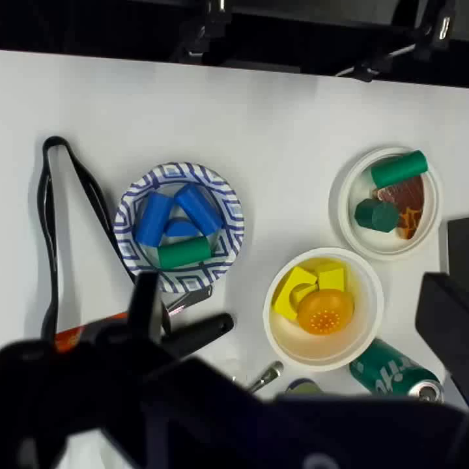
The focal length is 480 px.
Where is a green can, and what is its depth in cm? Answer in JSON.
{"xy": [387, 372], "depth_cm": 57.7}
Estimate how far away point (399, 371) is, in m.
0.565
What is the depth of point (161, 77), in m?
0.553
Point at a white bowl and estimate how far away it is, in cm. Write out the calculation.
Location: (317, 354)
Edge pixels: (275, 350), (372, 268)
Size in pixels = √((372 - 275)² + (350 - 268)²) = 127 px
Actual size ≈ 15.5 cm
Depth = focal length × actual size / size in pixels = 480 × 15.5 / 127 = 58.6 cm
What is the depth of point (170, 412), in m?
0.089
